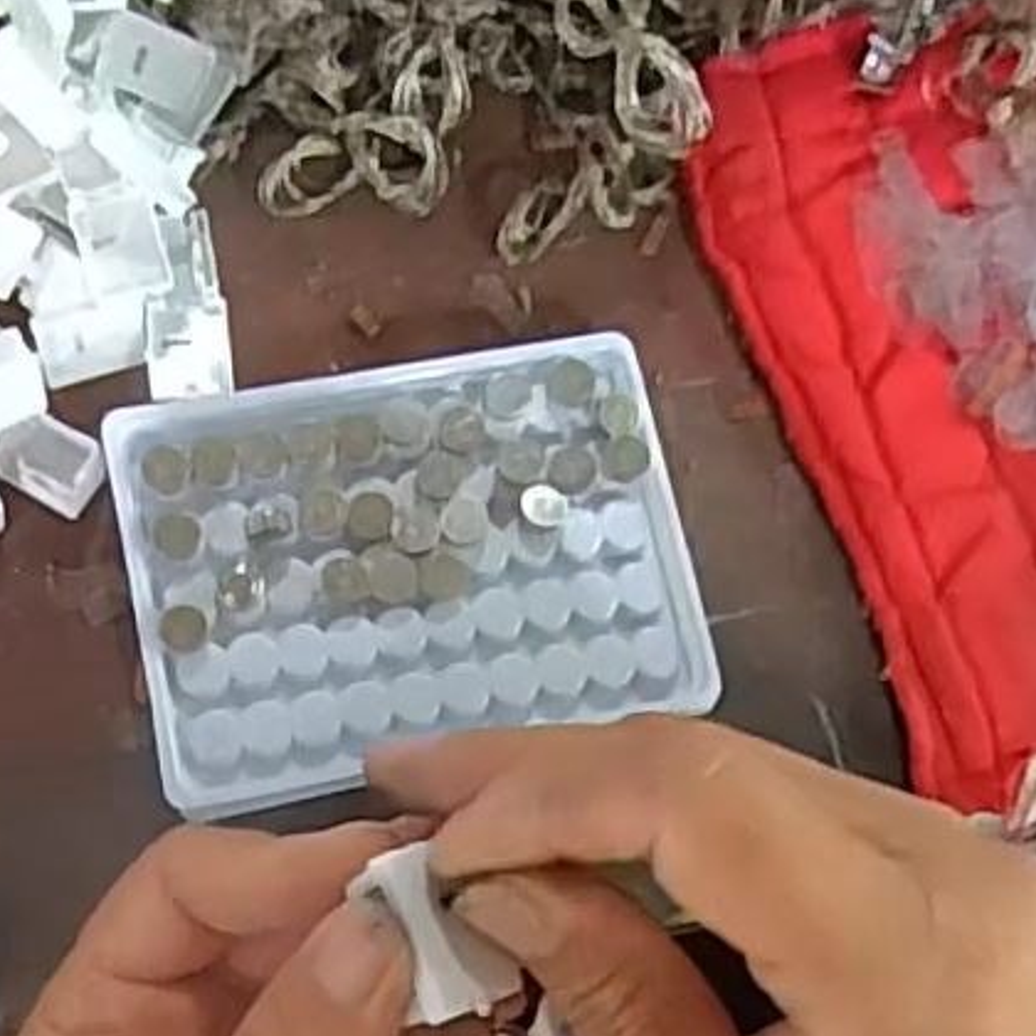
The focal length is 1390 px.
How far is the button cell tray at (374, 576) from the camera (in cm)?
32.9
